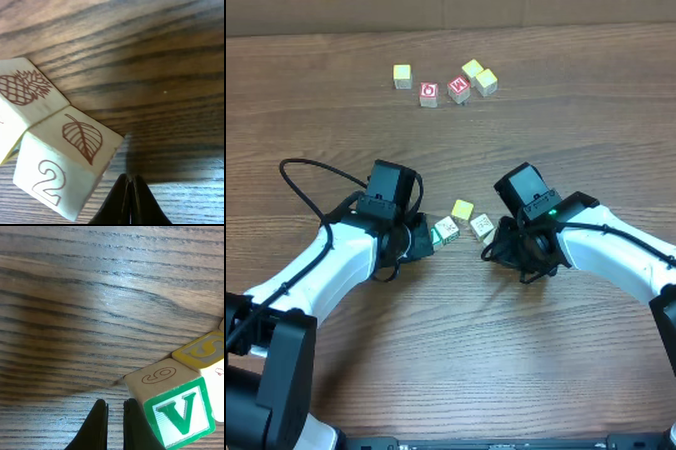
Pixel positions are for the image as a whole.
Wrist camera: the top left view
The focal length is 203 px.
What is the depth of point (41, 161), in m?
0.071
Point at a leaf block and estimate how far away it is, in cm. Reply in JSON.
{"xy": [66, 162], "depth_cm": 6.9}
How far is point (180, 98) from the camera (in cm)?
8.0
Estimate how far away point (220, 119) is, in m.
0.078
